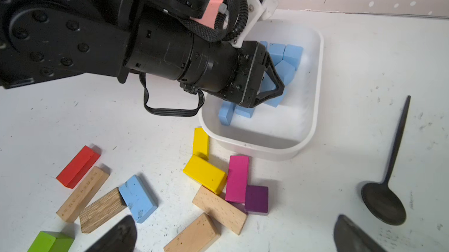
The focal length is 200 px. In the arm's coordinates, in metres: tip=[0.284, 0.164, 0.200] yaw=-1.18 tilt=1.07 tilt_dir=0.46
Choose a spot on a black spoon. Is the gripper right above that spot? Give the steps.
Black spoon: at (383, 207)
Going straight down, the gripper lands at: (253, 246)
Offset right in the image ≈ 0.159 m
Offset up in the image ≈ 0.037 m
Image right, in the arm's axes = (cos(yaw), sin(yaw)) = (cos(-1.18), sin(-1.18)) = (0.381, -0.925)
Image up, in the arm's axes = (-sin(yaw), cos(yaw)) = (0.925, 0.381)
Move = offset right · image right + offset up · image up = 0.159 · (0.381, -0.925) + 0.037 · (0.925, 0.381) = (0.095, -0.133) m
New position = tip + move = (0.284, 0.164) + (0.095, -0.133) = (0.379, 0.031) m
Distance to move = √(0.095² + (-0.133)²) = 0.163 m
Lined up (within 0.02 m)? 0.163 ≥ 0.02, so no
